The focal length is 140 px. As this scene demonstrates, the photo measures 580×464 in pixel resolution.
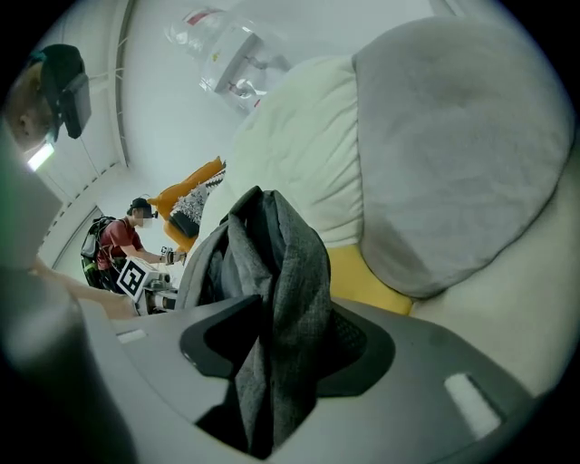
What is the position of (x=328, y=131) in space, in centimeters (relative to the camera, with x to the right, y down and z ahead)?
(5.6, -13.9, 16.5)

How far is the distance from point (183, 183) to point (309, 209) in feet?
2.408

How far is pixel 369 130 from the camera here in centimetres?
12.4

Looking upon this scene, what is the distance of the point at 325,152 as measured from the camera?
0.596 ft

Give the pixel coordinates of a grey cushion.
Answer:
(462, 136)

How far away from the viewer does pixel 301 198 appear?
256 mm

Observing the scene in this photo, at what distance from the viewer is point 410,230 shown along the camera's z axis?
0.104m

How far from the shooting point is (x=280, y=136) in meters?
0.226

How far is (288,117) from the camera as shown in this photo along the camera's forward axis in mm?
196

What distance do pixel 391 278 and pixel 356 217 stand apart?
107mm

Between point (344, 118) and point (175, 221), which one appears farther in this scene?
point (175, 221)

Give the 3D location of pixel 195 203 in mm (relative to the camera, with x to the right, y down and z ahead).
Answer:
(-419, -119, 539)

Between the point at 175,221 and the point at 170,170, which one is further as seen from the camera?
the point at 170,170

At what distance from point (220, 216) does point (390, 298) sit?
47.8 cm

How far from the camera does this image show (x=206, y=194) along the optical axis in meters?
0.585

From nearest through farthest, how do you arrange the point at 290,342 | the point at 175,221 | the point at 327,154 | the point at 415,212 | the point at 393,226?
the point at 290,342
the point at 415,212
the point at 393,226
the point at 327,154
the point at 175,221

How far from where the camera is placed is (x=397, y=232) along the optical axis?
12.2 centimetres

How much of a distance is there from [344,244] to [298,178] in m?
0.149
